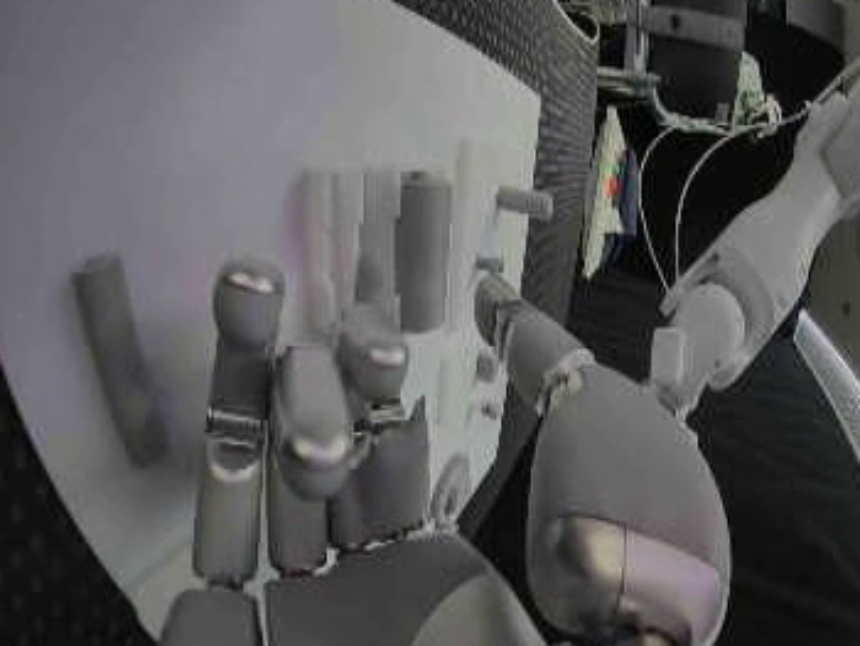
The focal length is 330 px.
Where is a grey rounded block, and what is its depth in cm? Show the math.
Position in the image: (426, 200)
Edge pixels: (396, 251), (448, 251)
Span in the image = 448 - 396 = 52 px
Actual span ≈ 2.4 cm
Distance from the camera = focal length * actual span / span in the image = 330 * 2.4 / 52 = 15.2 cm
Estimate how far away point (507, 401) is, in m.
0.44
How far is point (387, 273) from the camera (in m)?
0.15
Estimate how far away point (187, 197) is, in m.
0.08
